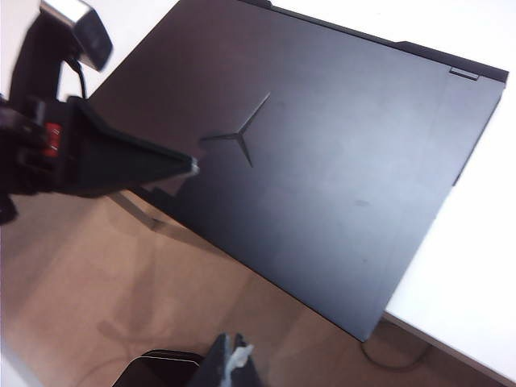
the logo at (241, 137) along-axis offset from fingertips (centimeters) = 25
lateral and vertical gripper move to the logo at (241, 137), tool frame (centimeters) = left: 2, then down: 5
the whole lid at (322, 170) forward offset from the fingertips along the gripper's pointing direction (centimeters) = 21
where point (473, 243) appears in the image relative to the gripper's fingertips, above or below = above
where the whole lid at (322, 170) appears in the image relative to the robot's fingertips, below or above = above
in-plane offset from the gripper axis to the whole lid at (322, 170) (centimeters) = right: 5, then down: 6
